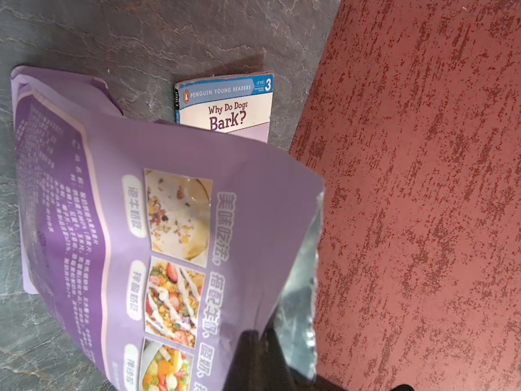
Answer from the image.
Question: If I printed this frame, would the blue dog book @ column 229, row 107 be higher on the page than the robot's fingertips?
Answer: yes

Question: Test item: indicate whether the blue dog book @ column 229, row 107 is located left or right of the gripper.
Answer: left

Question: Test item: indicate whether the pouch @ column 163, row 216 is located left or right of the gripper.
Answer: left

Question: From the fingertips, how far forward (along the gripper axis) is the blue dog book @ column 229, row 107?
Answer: 0.286m

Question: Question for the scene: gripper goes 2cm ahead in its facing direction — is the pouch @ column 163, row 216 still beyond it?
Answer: yes

